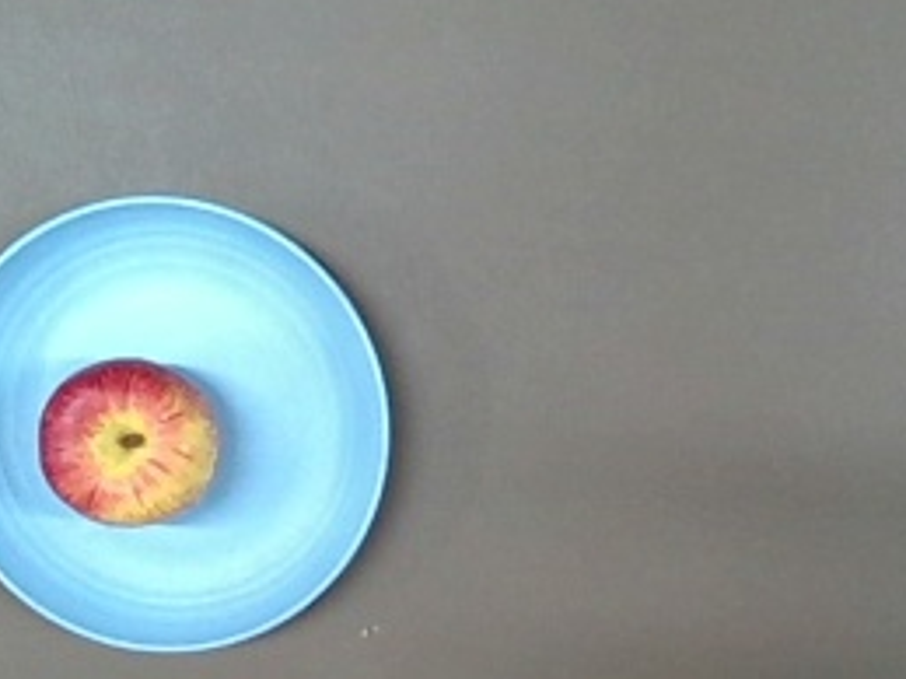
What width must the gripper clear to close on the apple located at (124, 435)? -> 7.2cm
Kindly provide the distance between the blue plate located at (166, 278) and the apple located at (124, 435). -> 8.6cm
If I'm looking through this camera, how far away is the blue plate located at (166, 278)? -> 59.8cm
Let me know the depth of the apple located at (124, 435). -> 55.2cm
